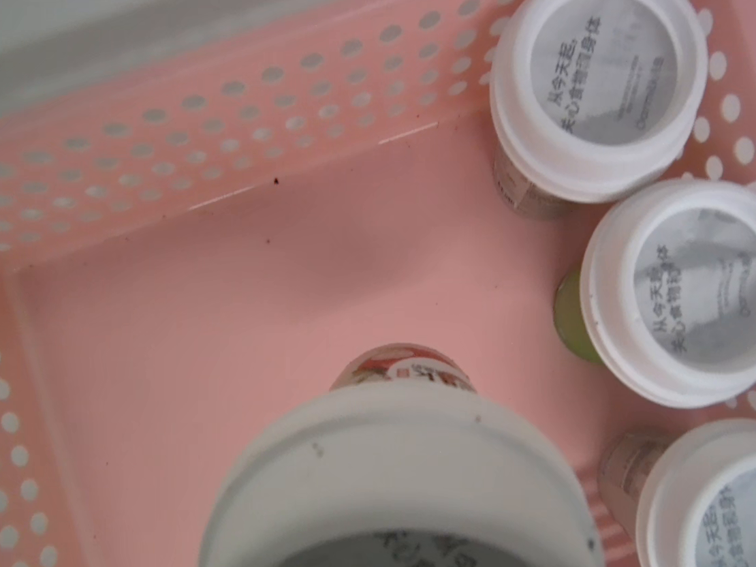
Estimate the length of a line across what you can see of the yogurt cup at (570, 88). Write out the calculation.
True size ≈ 6.8 cm
Edge pixels: (490, 93), (705, 80)
Apparent size = √((705 - 490)² + (93 - 80)²) = 215 px
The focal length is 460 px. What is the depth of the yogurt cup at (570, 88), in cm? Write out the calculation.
Distance = focal length · true size / apparent size = 460 · 6.8 / 215 = 14.5 cm
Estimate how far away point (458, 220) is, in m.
0.227
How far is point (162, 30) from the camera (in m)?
0.232
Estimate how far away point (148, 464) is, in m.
0.227
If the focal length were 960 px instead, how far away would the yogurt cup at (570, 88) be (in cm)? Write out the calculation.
Distance = focal length · true size / apparent size = 960 · 6.8 / 215 = 30.4 cm
